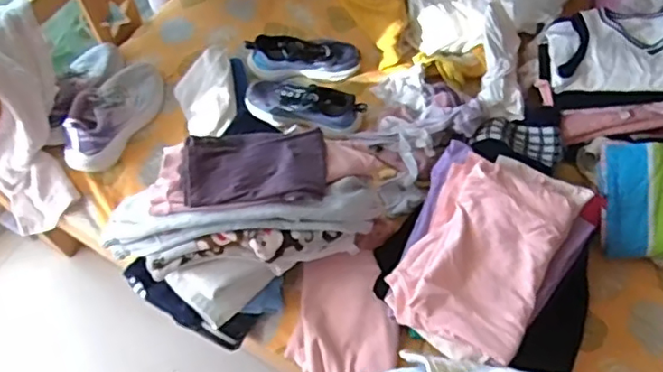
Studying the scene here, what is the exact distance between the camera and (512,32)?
3.570 feet

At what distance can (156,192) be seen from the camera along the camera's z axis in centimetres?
85.7

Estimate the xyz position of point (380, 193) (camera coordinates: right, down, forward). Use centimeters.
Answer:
(8.6, 1.3, 103.3)

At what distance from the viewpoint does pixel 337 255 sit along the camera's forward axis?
924 mm

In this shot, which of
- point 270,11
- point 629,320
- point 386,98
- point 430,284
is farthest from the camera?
point 270,11

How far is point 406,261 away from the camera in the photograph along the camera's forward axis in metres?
0.872

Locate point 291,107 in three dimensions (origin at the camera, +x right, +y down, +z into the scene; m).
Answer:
(-0.072, -0.141, 1.067)

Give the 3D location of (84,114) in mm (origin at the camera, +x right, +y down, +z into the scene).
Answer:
(-435, -126, 1042)

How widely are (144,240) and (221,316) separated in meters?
0.157

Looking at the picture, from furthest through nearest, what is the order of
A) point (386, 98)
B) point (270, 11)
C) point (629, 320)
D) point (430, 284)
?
point (270, 11)
point (386, 98)
point (629, 320)
point (430, 284)

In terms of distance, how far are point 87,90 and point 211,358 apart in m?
0.605

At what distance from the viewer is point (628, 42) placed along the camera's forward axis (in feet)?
3.147

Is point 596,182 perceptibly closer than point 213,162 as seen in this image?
No

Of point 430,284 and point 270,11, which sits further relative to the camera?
point 270,11

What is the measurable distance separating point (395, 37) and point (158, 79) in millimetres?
464

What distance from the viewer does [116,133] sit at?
1035 mm

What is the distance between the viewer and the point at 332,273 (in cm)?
91.6

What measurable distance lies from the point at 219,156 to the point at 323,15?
19.70 inches

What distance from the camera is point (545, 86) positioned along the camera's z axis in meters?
1.038

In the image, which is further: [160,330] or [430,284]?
[160,330]

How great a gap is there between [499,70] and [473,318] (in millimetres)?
491

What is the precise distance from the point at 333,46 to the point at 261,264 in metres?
0.488

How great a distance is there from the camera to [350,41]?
121.3cm
